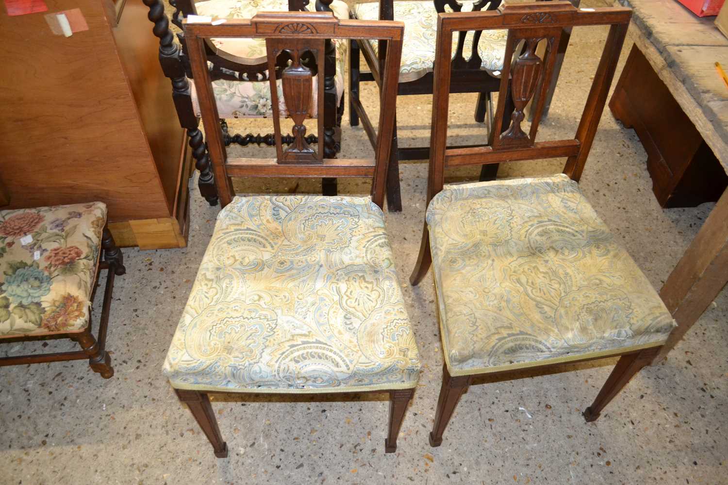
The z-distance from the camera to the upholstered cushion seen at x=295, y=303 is 148 cm.
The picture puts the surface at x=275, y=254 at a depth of 157 cm.
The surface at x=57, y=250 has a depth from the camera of 171 cm.
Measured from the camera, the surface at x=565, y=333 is 146 cm away.
